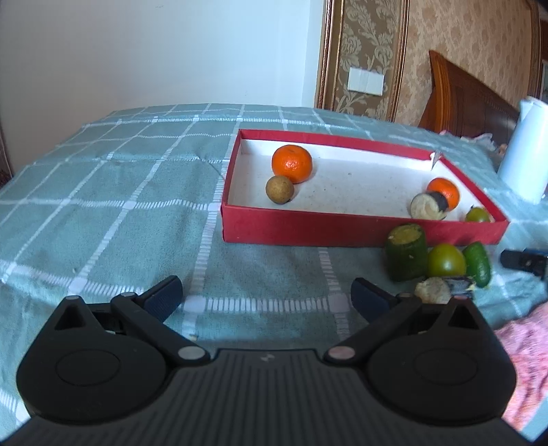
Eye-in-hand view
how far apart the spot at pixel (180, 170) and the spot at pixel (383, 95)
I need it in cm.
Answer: 94 centimeters
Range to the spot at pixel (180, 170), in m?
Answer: 0.29 meters
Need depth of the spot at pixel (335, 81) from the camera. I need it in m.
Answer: 0.80 meters
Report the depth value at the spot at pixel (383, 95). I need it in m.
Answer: 0.89 meters
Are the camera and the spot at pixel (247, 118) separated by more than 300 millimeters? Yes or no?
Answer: yes
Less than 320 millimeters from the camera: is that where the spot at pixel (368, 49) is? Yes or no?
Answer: no
